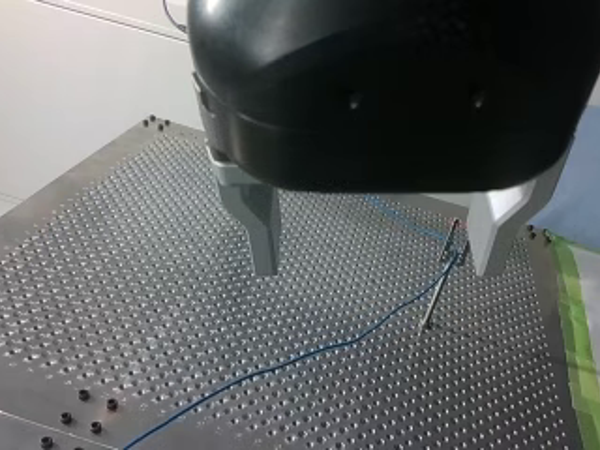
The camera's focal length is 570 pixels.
1. What is the distance between the camera and the surface at x=190, y=89?
It's 1627 millimeters away.
2. What is the distance between the camera and the surface at x=257, y=375?
It's 630 millimeters away.
3. What is the distance between the camera and the surface at x=42, y=259?
It's 736 millimeters away.
4. What is the distance between the camera and the surface at x=79, y=419?
It's 548 millimeters away.
5. What is the distance between the camera and the surface at x=23, y=289?
It's 684 millimeters away.
6. What is the distance between the camera and the surface at x=542, y=357?
It's 754 millimeters away.
